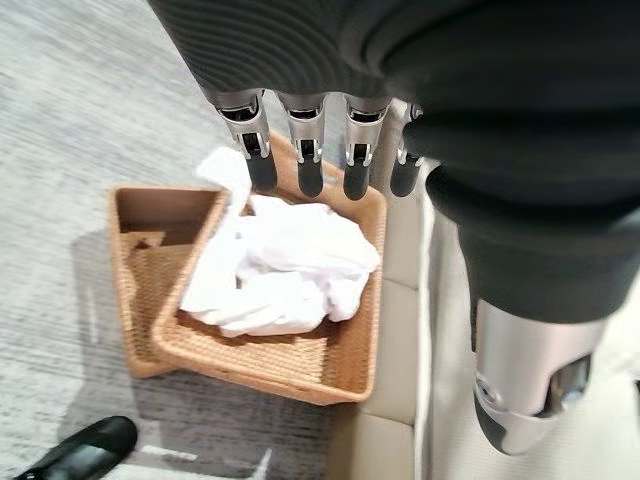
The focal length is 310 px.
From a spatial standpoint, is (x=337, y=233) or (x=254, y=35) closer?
(x=254, y=35)

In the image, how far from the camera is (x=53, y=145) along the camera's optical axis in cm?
55.8

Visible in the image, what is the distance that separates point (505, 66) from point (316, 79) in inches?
1.88

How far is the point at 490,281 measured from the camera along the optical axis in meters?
0.07

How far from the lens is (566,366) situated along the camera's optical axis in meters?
0.07

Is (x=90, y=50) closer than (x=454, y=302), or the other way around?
(x=454, y=302)

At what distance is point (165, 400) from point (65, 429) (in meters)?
0.12

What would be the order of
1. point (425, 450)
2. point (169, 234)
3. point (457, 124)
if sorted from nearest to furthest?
point (457, 124) < point (425, 450) < point (169, 234)

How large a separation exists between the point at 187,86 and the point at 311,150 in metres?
0.78

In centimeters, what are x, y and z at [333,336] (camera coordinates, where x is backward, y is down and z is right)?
(-55.0, 13.7, 1.2)

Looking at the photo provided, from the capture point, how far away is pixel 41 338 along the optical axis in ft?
1.48

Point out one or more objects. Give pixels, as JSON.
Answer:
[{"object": "white clothes", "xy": [291, 271]}]

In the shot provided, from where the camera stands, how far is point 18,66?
1.883 ft

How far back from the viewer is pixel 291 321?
0.46 metres

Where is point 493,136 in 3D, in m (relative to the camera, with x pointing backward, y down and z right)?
(-0.051, -0.020, 0.027)

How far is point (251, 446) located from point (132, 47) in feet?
2.92

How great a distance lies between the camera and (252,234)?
507 mm

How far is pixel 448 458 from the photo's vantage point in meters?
0.38
